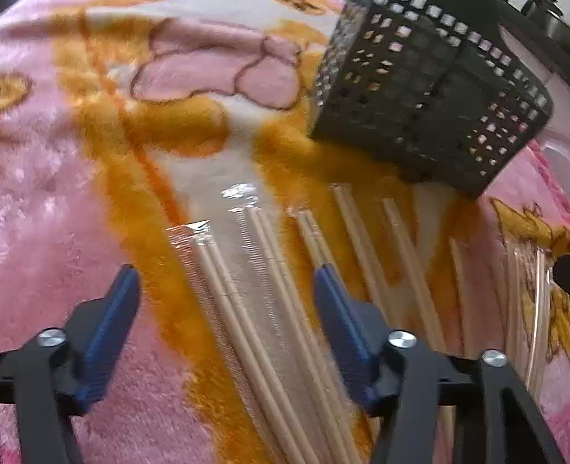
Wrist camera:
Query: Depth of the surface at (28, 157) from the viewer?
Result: About 5.6 inches.
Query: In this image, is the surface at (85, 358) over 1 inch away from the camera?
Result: Yep.
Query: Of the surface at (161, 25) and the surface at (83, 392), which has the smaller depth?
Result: The surface at (83, 392).
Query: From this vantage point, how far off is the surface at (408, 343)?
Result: About 3.1 inches.
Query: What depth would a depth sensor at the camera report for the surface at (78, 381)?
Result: About 2.5 inches.
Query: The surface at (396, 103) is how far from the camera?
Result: About 8.4 inches.
